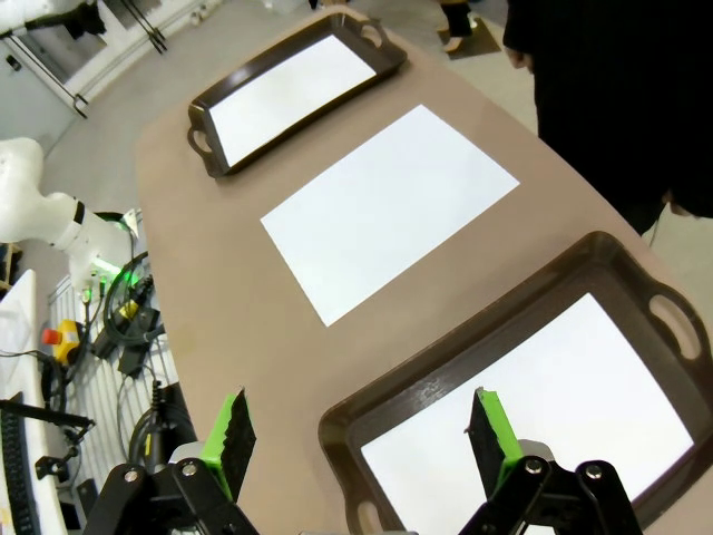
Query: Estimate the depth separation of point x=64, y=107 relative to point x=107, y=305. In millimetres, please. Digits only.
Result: 2493
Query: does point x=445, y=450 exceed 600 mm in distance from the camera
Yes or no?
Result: No.
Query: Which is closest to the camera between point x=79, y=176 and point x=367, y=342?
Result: point x=367, y=342
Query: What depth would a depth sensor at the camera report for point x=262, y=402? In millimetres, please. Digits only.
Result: 464
